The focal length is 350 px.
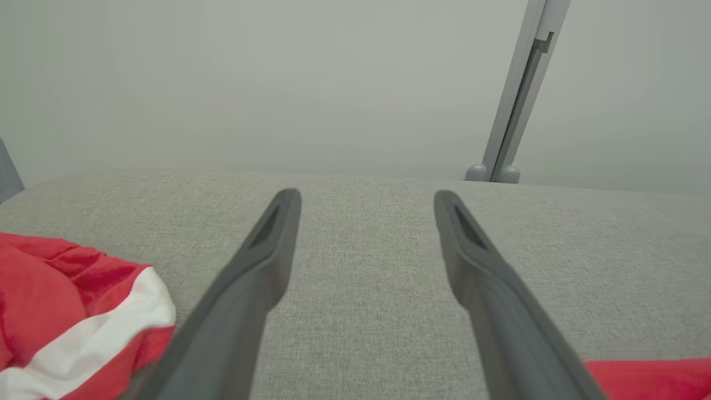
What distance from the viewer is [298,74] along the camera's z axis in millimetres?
609

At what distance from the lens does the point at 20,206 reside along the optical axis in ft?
1.14

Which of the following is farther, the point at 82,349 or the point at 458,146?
the point at 458,146

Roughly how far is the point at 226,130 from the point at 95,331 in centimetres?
54.0

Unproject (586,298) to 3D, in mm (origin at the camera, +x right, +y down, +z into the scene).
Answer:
(173, 74, 255)

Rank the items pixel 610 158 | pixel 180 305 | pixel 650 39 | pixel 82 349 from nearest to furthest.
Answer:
1. pixel 82 349
2. pixel 180 305
3. pixel 650 39
4. pixel 610 158

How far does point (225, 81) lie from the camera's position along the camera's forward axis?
620 millimetres

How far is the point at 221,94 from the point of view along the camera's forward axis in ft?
2.08

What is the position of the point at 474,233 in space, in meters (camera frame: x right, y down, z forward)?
(0.029, 0.008, 0.086)

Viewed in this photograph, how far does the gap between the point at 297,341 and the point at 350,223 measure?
4.96 inches

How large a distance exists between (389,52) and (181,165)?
18.35 inches

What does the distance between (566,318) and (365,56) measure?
1.628ft

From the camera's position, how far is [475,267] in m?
0.08

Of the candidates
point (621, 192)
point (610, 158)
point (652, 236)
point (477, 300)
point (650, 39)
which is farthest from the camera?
point (610, 158)

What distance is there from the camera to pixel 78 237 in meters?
0.30

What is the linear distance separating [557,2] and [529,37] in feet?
0.21

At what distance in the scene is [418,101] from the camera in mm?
628

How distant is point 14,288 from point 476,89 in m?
0.63

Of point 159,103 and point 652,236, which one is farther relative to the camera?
point 159,103

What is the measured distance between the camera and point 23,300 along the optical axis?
0.20m

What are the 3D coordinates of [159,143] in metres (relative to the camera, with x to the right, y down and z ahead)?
(-0.381, -0.111, 0.693)

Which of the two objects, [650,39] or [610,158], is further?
[610,158]

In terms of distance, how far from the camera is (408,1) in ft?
1.75
